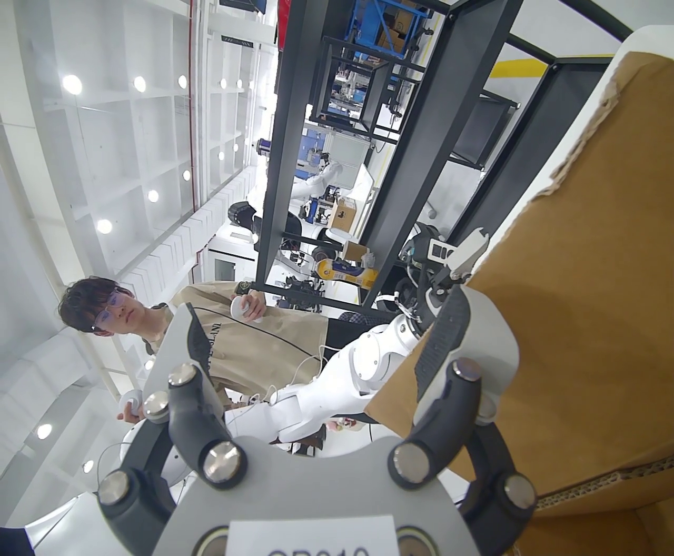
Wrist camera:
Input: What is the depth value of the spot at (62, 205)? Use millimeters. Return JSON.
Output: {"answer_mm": 2778}
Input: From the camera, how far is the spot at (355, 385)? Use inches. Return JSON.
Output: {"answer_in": 16.1}
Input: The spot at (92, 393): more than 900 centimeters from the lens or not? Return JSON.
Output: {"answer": false}
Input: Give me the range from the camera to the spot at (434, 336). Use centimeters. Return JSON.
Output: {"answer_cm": 9.6}
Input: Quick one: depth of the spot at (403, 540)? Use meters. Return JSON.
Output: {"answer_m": 0.047}
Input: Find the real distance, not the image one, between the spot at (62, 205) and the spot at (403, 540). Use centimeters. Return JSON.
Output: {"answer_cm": 429.9}
